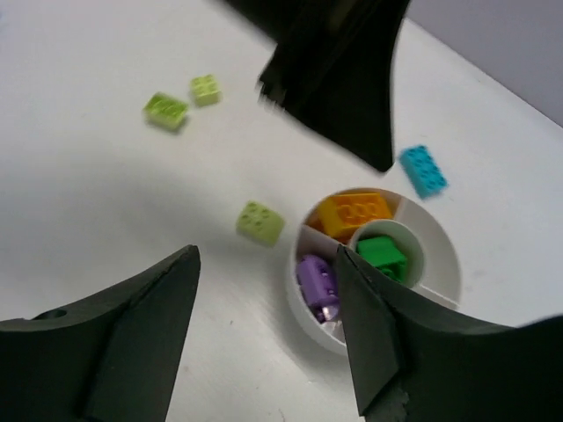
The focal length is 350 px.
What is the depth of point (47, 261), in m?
0.355
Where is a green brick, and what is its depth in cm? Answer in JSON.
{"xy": [260, 223], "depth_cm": 37.5}
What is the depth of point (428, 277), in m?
0.332
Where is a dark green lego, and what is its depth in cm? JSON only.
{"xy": [380, 251], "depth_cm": 28.4}
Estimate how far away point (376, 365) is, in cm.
8.9
